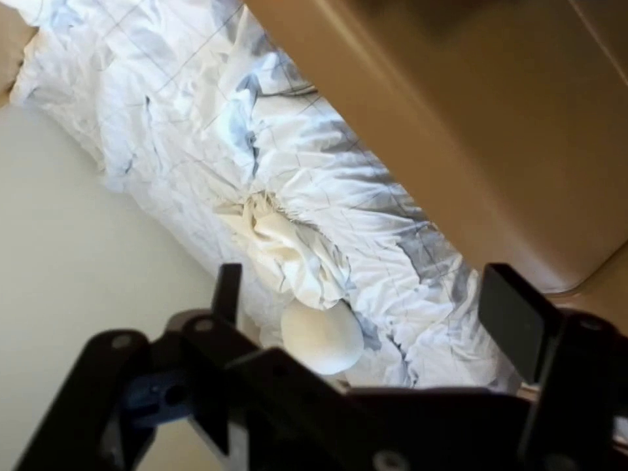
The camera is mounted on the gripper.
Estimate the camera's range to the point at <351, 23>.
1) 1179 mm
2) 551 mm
2

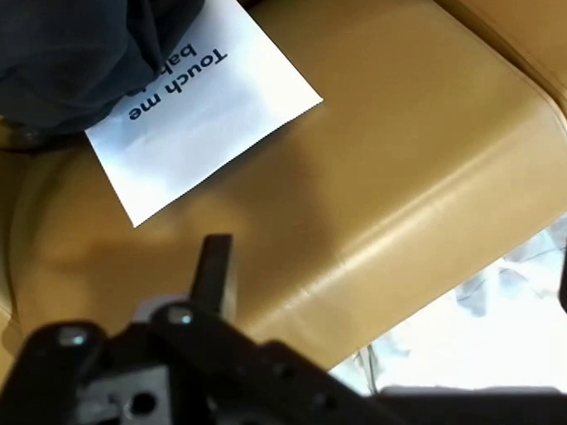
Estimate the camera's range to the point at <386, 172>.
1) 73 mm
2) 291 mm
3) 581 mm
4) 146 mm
3

